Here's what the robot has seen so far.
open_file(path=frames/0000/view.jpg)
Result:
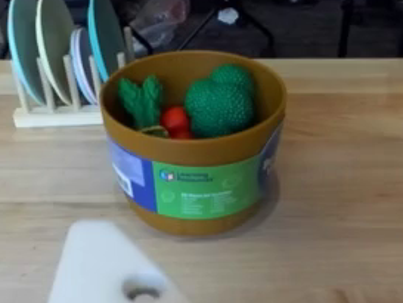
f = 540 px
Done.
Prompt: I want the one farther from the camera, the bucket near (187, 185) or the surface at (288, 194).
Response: the surface at (288, 194)

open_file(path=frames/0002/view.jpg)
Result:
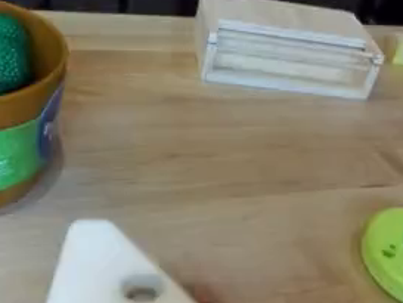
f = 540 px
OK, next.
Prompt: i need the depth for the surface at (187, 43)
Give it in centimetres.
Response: 60.9 centimetres

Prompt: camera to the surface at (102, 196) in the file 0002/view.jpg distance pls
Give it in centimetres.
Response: 39.4 centimetres

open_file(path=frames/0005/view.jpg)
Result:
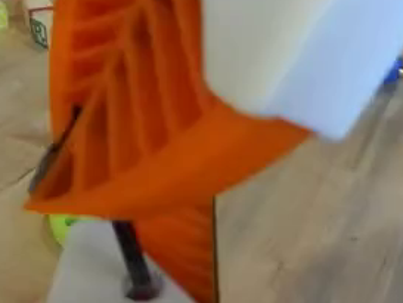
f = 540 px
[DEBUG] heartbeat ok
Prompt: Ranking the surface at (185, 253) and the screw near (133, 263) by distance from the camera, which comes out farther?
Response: the surface at (185, 253)

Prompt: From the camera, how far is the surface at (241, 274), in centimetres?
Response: 36.2 centimetres

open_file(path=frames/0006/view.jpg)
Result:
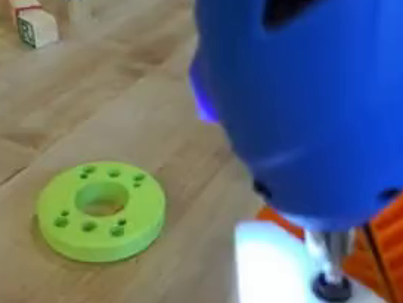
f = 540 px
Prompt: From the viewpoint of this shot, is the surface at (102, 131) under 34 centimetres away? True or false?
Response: false

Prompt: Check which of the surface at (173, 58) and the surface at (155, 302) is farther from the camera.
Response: the surface at (173, 58)

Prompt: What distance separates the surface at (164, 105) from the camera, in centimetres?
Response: 51.8 centimetres

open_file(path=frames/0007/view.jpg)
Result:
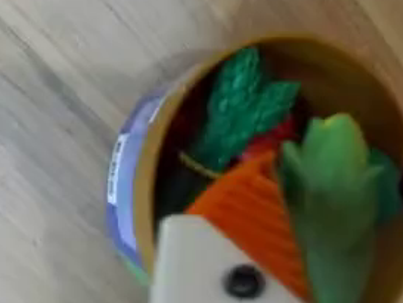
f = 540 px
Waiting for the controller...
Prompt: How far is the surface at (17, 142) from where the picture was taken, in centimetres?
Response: 26.7 centimetres

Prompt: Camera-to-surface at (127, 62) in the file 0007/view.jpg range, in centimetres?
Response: 29.3 centimetres

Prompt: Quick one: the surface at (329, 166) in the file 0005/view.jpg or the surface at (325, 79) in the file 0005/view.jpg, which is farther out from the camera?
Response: the surface at (329, 166) in the file 0005/view.jpg

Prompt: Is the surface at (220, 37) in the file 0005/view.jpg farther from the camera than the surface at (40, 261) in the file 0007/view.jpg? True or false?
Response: false

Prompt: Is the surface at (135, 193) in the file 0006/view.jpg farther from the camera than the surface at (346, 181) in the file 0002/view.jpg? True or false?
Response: false

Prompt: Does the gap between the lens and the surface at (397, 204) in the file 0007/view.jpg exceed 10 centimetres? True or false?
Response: true

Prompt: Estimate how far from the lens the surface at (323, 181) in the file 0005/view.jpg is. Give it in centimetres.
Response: 44.7 centimetres

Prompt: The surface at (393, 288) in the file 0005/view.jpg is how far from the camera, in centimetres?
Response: 36.1 centimetres

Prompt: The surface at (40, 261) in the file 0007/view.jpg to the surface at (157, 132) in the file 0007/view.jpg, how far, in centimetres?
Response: 11.4 centimetres

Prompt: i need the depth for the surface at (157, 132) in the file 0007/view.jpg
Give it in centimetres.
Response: 19.7 centimetres

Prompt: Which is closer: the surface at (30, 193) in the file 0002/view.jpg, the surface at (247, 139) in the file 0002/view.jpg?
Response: the surface at (30, 193) in the file 0002/view.jpg

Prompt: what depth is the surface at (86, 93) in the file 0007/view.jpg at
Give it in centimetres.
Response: 28.3 centimetres

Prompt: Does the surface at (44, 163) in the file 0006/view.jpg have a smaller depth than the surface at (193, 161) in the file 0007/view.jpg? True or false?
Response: false

